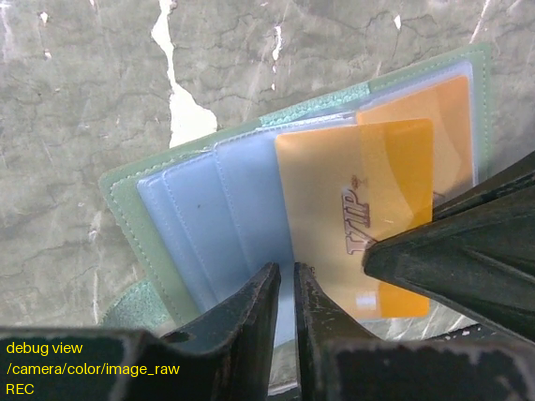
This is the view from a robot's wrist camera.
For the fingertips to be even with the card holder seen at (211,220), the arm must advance 0.9 cm.
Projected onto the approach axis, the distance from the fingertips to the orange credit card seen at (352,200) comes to 1.6 cm.
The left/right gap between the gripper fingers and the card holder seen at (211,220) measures 3.4 cm left.
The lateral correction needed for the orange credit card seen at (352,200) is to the right.
